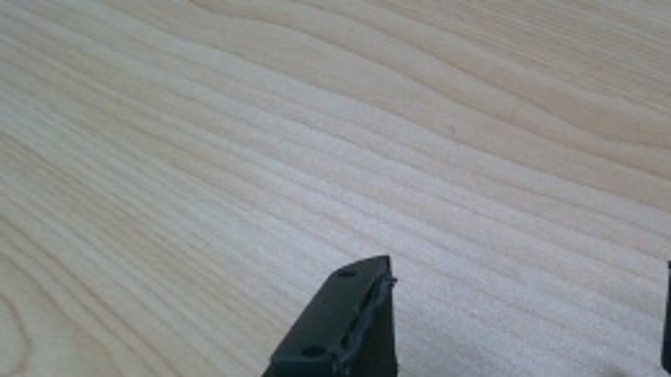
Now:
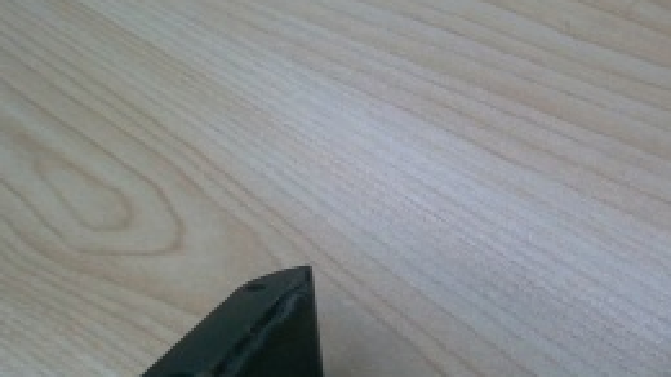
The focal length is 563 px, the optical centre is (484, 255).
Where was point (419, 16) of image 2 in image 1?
[306, 120]
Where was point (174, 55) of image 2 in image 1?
[52, 160]
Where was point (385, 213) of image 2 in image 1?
[246, 328]
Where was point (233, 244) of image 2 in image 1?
[82, 364]
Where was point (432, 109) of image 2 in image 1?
[307, 217]
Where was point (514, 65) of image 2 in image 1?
[395, 171]
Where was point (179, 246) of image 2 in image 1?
[23, 368]
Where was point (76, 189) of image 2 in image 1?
out of view
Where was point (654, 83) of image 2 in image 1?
[530, 189]
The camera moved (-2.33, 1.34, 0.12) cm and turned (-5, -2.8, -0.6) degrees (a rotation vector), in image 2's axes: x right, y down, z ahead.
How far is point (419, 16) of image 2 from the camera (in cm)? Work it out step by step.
In image 1: (306, 120)
Lens distortion: small
Without the rotation = (306, 120) rotated by (5, 2.8, 0.6) degrees = (333, 67)
Parallax in x = 333 - 419 = -86 px
Pixels from centre = 333 - 484 = -151 px
Depth = (focal length * move right - pixels from centre * move ahead) / parallax = (563 * (-2.33) - (-151) * 0.12) / (-86) = (-1311.79 - (-18.12)) / (-86) = -1293.67 / (-86) = 15.0 cm
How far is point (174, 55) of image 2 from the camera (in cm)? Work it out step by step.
In image 1: (52, 160)
Lens distortion: small
Without the rotation = (52, 160) rotated by (5, 2.8, 0.6) degrees = (88, 109)
Parallax in x = 88 - 174 = -86 px
Pixels from centre = 88 - 484 = -396 px
Depth = (focal length * move right - pixels from centre * move ahead) / parallax = (563 * (-2.33) - (-396) * 0.12) / (-86) = (-1311.79 - (-47.52)) / (-86) = -1264.27 / (-86) = 14.7 cm
